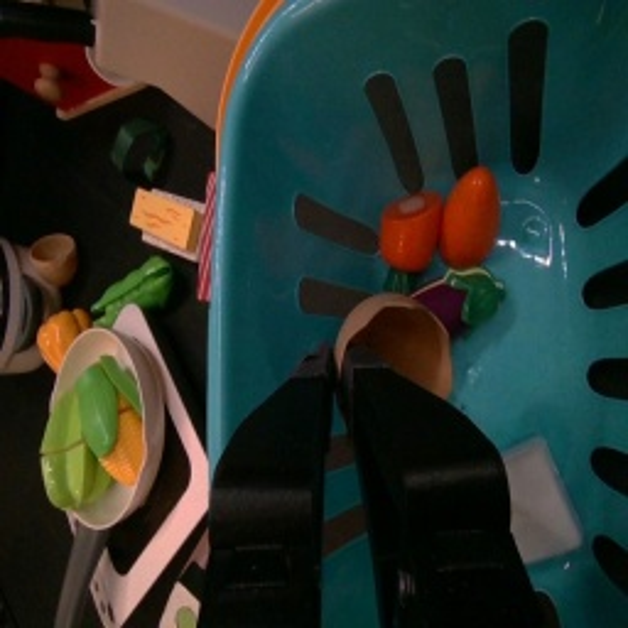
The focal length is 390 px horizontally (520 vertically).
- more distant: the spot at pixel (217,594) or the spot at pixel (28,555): The spot at pixel (28,555).
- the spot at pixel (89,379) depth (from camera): 30.6 cm.
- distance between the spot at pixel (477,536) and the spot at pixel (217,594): 4.8 cm.
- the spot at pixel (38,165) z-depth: 48.1 cm.
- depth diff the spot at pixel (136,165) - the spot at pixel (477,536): 28.2 cm.
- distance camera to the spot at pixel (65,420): 31.0 cm.
